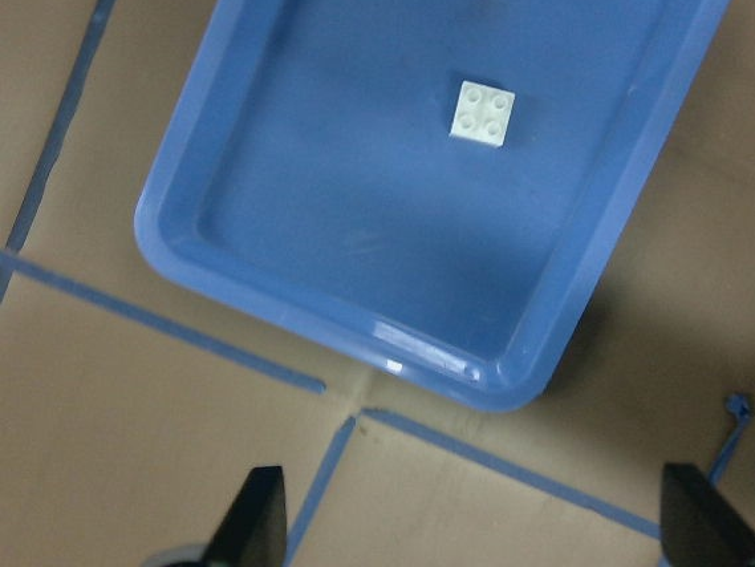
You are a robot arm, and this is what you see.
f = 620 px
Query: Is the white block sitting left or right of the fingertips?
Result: right
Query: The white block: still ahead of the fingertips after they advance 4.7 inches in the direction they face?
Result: Yes
